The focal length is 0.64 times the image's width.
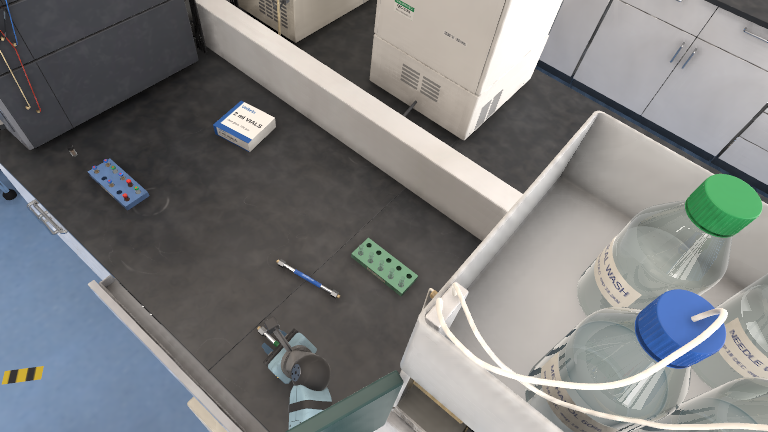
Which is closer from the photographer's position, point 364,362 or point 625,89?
point 364,362

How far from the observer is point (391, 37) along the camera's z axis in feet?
4.958

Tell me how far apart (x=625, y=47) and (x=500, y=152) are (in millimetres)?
1624

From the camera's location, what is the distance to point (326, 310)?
1221 millimetres

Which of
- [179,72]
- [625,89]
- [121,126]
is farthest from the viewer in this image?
[625,89]

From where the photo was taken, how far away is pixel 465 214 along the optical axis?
4.451 feet

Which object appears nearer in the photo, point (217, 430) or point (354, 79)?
point (217, 430)

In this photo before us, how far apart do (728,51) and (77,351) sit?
10.376ft

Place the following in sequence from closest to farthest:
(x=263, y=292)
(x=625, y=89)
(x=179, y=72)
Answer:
(x=263, y=292) → (x=179, y=72) → (x=625, y=89)

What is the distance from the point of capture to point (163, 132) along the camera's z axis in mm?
1492

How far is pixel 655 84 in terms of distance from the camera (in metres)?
2.721

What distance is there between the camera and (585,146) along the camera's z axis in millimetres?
610

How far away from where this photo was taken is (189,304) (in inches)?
46.99

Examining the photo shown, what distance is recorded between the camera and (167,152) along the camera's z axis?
1450 millimetres

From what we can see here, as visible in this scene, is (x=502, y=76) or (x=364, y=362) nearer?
(x=364, y=362)

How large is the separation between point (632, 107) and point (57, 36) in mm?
2796

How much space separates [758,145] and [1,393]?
11.635ft

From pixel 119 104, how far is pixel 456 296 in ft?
4.876

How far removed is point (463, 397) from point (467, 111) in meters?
1.174

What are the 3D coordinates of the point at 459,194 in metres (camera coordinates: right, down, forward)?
(0.201, -0.057, 1.321)

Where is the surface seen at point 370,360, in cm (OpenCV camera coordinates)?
(-3.2, 33.8, 116.1)

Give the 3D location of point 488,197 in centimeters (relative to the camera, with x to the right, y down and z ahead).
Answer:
(26.5, -4.7, 125.9)

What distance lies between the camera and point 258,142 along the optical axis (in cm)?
150.0
